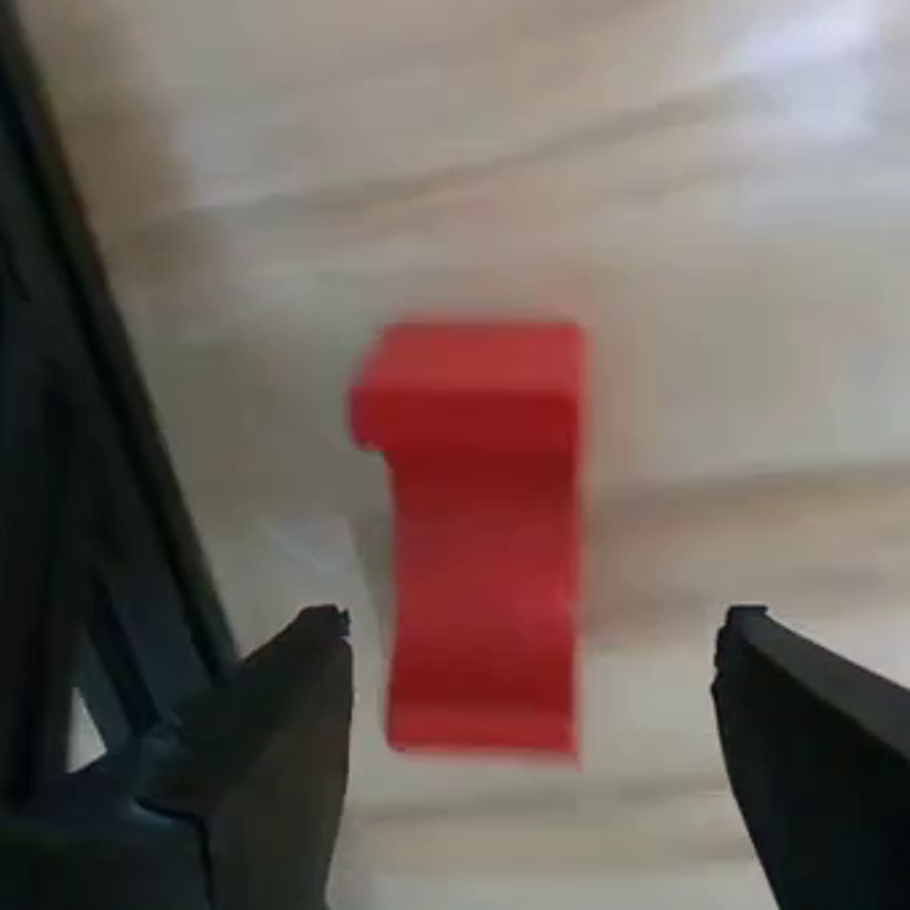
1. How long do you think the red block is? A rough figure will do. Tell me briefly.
Along its longest axis, the red block measures 66mm.
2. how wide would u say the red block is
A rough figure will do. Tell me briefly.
The width across the red block works out to 29mm.
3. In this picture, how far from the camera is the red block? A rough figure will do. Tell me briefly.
The z-distance from the camera to the red block is 107mm.
